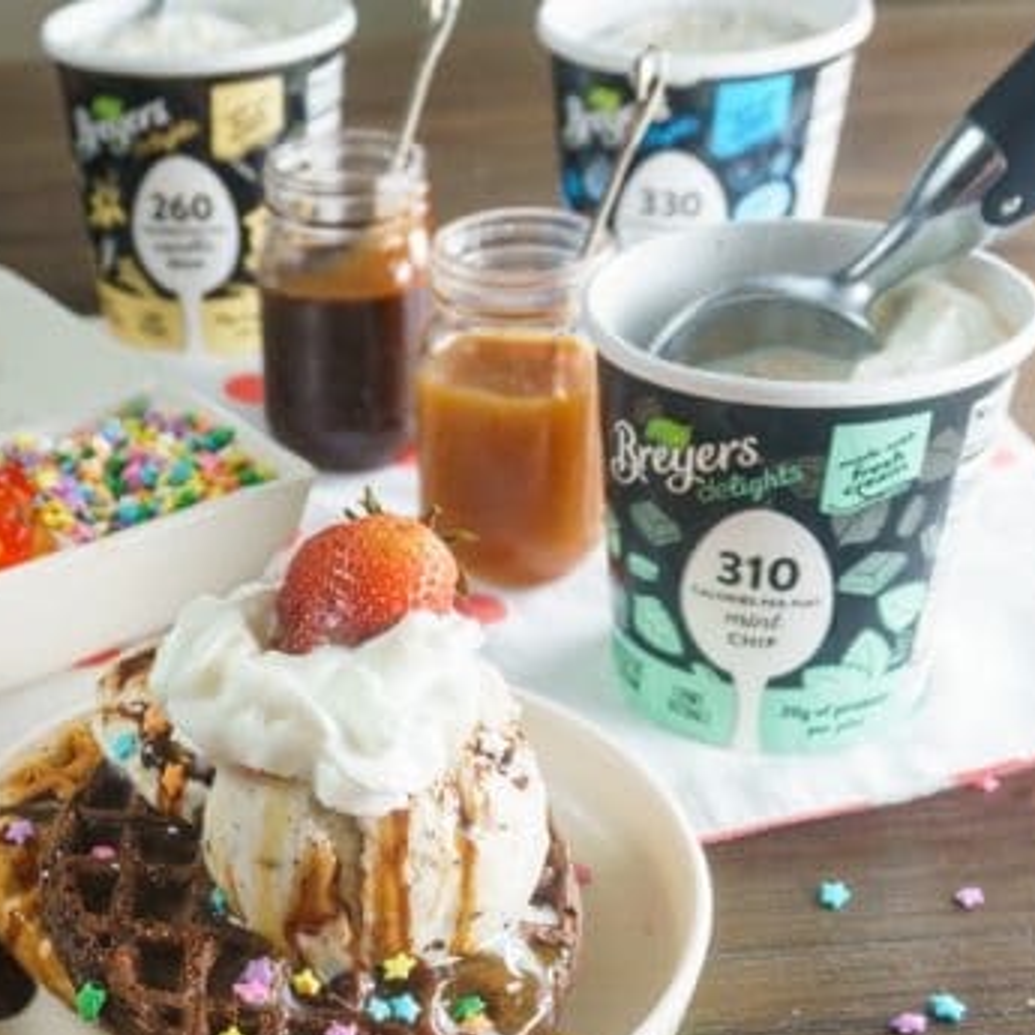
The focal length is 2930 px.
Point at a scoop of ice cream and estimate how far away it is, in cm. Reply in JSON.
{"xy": [358, 784], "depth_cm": 53.2}
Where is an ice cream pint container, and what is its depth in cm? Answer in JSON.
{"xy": [793, 493], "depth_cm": 60.9}
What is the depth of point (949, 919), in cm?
60.0
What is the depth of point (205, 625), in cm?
56.4
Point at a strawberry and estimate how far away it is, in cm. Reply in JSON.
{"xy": [364, 580], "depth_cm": 54.9}
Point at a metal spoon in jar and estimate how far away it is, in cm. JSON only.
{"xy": [634, 133], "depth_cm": 68.7}
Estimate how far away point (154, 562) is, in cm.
69.3
